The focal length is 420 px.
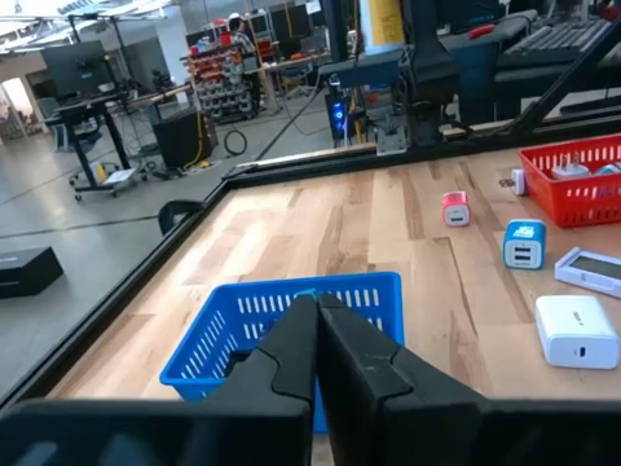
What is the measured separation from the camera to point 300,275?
1.510 feet

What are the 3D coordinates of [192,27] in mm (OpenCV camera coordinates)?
(-1343, -2322, 4641)

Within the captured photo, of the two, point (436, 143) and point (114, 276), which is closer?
point (436, 143)

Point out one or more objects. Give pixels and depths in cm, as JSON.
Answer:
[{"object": "red tray", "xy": [608, 175], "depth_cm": 40.5}, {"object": "blue tray", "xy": [252, 306], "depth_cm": 34.9}]

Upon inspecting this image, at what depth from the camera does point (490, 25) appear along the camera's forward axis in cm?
106.3

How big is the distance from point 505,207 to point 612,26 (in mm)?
330

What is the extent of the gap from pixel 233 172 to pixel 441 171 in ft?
1.28

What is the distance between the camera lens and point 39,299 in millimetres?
2352

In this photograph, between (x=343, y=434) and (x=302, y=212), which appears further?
(x=302, y=212)

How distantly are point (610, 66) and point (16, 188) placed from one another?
5.76 metres

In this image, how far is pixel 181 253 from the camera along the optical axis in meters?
0.58

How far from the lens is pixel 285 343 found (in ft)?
0.25

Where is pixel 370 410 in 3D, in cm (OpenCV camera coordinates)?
(0.9, 2.7, 6.4)

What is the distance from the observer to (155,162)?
4.43 meters

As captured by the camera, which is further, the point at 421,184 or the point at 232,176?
the point at 232,176

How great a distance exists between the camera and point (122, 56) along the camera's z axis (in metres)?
4.44

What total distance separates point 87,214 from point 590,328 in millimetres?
4070

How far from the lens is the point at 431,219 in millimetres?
518
